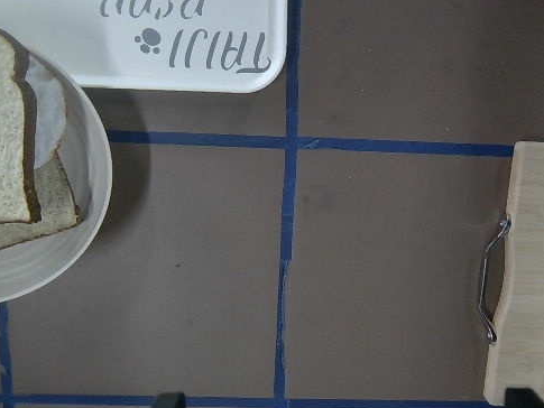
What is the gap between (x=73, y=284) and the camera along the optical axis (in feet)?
1.515

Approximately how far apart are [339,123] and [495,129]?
13.3cm

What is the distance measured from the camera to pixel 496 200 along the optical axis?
1.439 feet

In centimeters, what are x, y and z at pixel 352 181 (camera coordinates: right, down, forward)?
(6.9, -2.0, 44.0)

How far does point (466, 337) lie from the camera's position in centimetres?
46.2

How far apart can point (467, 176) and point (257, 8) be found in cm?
22.3

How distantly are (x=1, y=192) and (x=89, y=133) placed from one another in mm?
90

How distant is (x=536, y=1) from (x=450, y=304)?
0.266m

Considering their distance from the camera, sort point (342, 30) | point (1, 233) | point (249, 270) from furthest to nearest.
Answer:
point (249, 270) → point (342, 30) → point (1, 233)

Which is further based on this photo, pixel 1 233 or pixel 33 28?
pixel 33 28

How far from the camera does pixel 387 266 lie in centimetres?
45.2

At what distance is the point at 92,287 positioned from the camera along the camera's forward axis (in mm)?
462

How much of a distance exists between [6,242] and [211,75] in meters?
0.200

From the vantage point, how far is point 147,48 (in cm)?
42.2

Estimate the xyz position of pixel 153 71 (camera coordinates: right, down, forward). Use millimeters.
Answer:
(-95, -107, 425)

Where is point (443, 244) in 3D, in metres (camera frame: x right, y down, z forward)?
(0.151, 0.036, 0.447)

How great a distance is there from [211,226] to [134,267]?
0.076m

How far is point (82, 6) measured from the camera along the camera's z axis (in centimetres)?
41.7

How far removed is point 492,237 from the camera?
44.4cm

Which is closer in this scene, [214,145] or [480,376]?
[214,145]

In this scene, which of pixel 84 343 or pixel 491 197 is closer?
pixel 491 197

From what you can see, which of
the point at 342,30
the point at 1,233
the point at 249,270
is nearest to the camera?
the point at 1,233

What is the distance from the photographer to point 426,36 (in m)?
0.416
